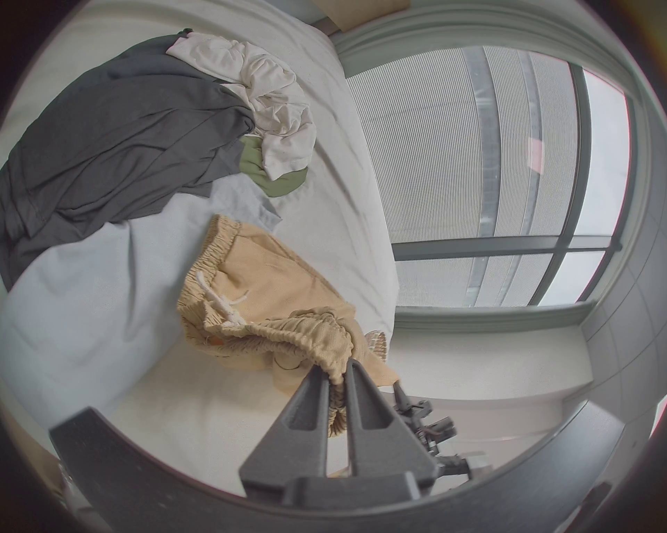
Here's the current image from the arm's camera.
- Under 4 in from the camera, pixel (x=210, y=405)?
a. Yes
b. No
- b.
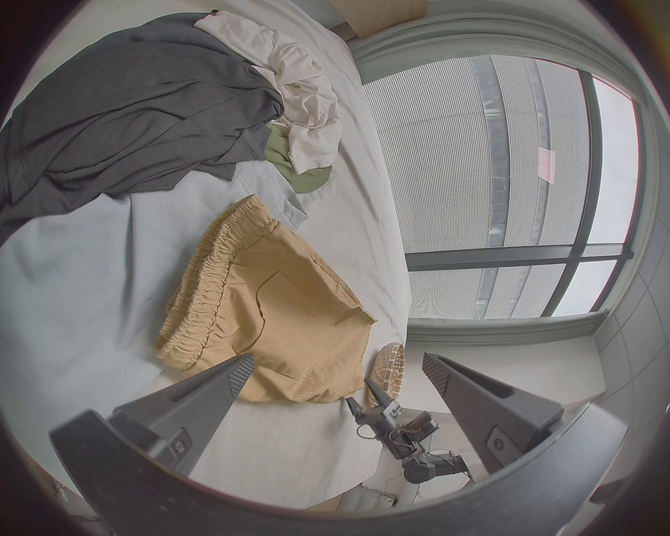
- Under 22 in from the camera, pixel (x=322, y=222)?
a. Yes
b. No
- a.
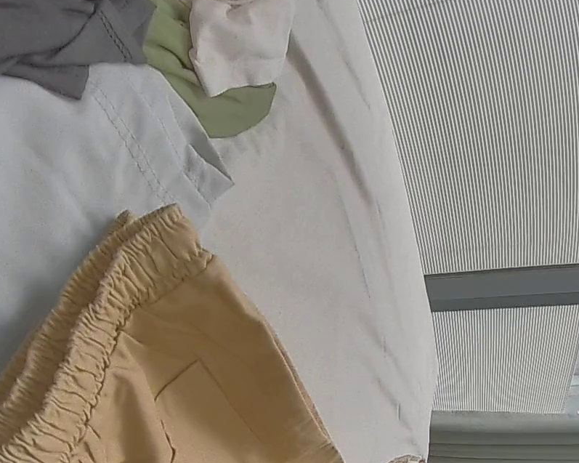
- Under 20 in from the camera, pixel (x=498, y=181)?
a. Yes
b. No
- b.
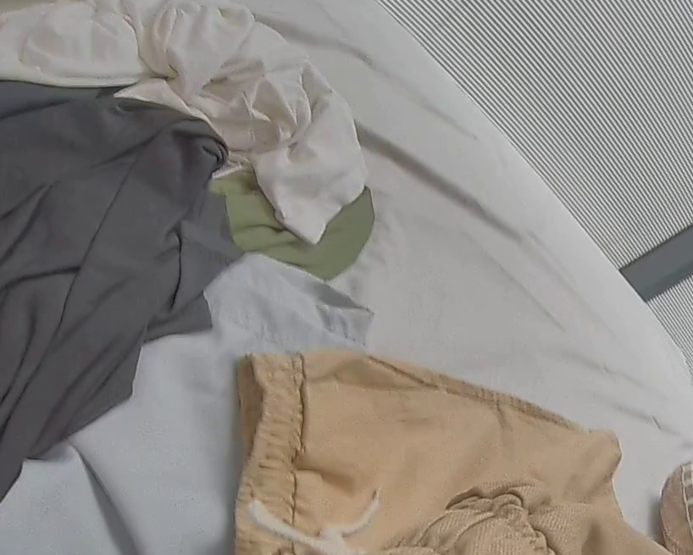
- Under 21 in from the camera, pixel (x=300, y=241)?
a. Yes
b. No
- a.
